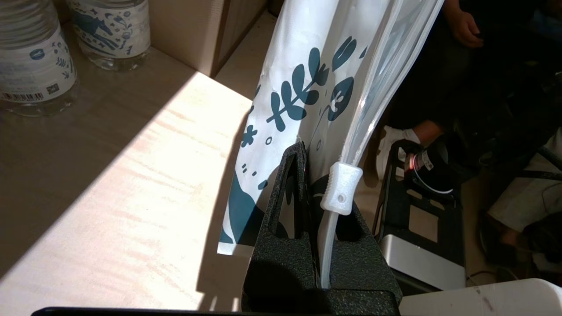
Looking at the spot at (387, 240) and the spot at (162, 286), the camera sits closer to the spot at (162, 286).
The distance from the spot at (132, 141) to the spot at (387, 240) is 372 millimetres.
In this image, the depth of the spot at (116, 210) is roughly 242 millimetres.
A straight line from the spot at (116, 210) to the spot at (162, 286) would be 76 millimetres long.
